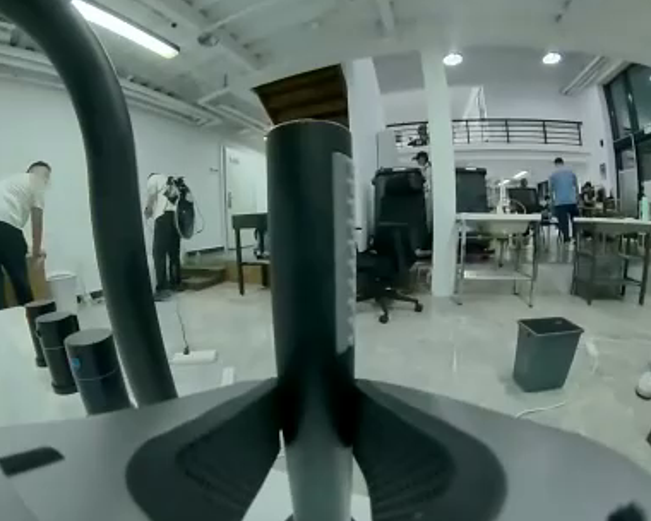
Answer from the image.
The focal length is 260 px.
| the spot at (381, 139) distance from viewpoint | 13 feet |
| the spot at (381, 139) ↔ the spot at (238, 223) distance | 9 feet |
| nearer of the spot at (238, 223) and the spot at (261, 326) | The spot at (261, 326) |
